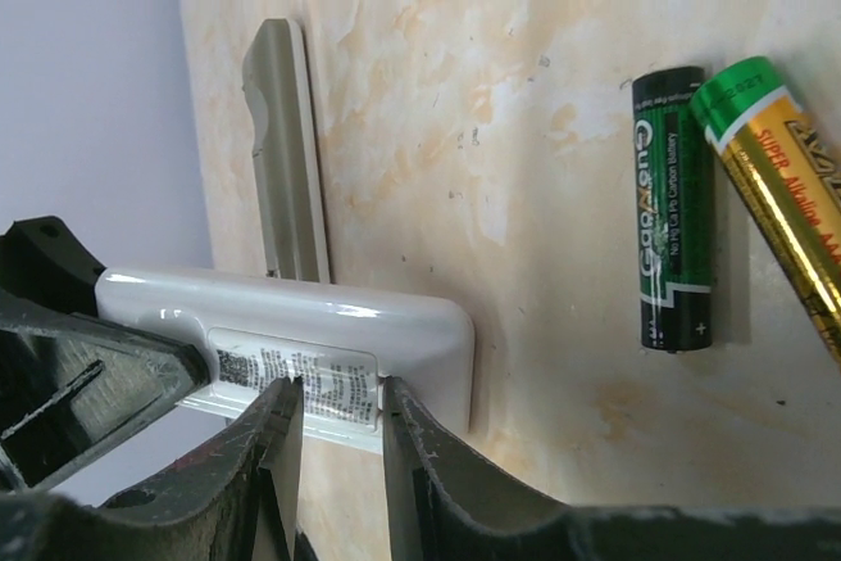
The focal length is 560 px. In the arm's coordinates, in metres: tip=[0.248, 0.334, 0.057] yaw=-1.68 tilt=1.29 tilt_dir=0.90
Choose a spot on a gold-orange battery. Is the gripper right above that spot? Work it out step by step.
Gold-orange battery: at (830, 247)
Going straight down, the gripper lands at: (362, 384)
Gap right in the picture ≈ 0.087 m
Gap up in the picture ≈ 0.054 m
Picture right, in the arm's axes = (cos(yaw), sin(yaw)) = (cos(-1.68), sin(-1.68)) = (-0.109, -0.994)
Picture up, in the arm's axes = (-sin(yaw), cos(yaw)) = (0.994, -0.109)
Move = gap right · picture right + gap up · picture up = 0.087 · (-0.109, -0.994) + 0.054 · (0.994, -0.109) = (0.044, -0.092) m
New position = tip + move = (0.248, 0.334) + (0.044, -0.092) = (0.292, 0.242) m
Length of the move = √(0.044² + (-0.092)²) = 0.102 m
Lined up (within 0.02 m)? 0.102 ≥ 0.02, so no
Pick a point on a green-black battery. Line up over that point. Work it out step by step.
Green-black battery: at (674, 217)
Going straight down, the gripper lands at: (362, 384)
Gap right in the picture ≈ 0.065 m
Gap up in the picture ≈ 0.054 m
Picture right, in the arm's axes = (cos(yaw), sin(yaw)) = (cos(-1.68), sin(-1.68)) = (-0.109, -0.994)
Picture up, in the arm's axes = (-sin(yaw), cos(yaw)) = (0.994, -0.109)
Move = gap right · picture right + gap up · picture up = 0.065 · (-0.109, -0.994) + 0.054 · (0.994, -0.109) = (0.047, -0.070) m
New position = tip + move = (0.248, 0.334) + (0.047, -0.070) = (0.295, 0.264) m
Length of the move = √(0.047² + (-0.070)²) = 0.084 m
Lined up to begin with (within 0.02 m)? 0.084 ≥ 0.02, so no
